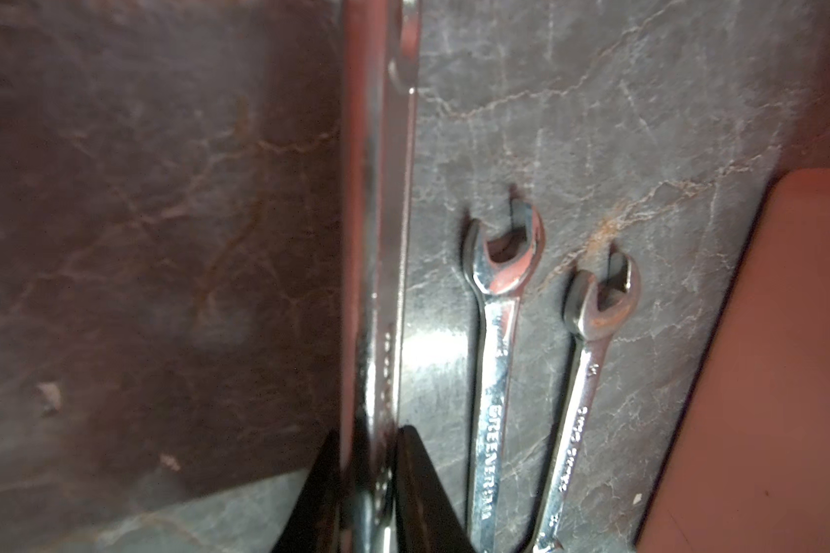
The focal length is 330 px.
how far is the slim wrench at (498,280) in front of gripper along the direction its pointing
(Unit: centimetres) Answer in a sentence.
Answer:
The remaining forward travel before the fingers are even with the slim wrench at (498,280) is 1.9 cm.
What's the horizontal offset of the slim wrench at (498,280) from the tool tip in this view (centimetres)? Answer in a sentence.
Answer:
I need to move sideways to line up with the slim wrench at (498,280), and the move is 3.6 cm right.
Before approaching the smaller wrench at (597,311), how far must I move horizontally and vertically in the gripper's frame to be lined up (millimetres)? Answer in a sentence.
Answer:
To line the gripper up with the smaller wrench at (597,311) in its own frame, it should move 77 mm right and 21 mm up.
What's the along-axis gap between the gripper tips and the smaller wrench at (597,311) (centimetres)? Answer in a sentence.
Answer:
Projected onto the approach axis, the distance from the fingertips to the smaller wrench at (597,311) comes to 3.0 cm.
